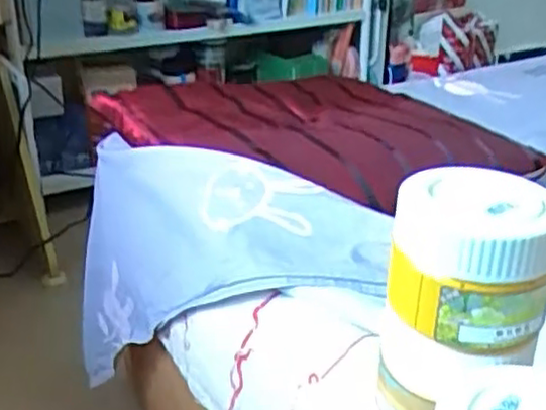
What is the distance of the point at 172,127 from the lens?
860 millimetres

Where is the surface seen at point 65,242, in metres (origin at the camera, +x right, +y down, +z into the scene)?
(-0.455, 0.083, 1.583)

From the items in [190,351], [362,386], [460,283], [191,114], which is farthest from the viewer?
[191,114]

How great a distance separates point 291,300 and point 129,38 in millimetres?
927

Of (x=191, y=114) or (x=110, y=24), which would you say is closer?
(x=191, y=114)

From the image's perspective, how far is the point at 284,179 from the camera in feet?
2.36

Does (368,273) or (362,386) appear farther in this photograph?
(368,273)

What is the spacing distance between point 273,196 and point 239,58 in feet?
3.65

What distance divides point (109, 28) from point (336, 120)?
0.80 meters

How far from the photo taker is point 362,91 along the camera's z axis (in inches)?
37.00

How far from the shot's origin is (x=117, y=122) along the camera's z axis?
89.6 centimetres

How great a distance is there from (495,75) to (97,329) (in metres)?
0.83

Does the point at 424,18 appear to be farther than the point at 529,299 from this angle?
Yes

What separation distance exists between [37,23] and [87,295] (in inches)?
25.42

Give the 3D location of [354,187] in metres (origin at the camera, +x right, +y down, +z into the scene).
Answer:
(0.099, -0.021, 0.844)

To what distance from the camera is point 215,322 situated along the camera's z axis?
692 millimetres

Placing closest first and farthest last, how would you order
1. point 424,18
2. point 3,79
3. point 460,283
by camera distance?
1. point 460,283
2. point 3,79
3. point 424,18

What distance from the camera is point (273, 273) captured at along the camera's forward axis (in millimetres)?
649

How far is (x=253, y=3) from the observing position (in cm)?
176.1

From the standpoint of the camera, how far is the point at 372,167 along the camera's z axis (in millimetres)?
849

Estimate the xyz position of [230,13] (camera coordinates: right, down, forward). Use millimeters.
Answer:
(-95, -432, 1599)

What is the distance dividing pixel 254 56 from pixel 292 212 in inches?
43.92

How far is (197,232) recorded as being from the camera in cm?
71.3
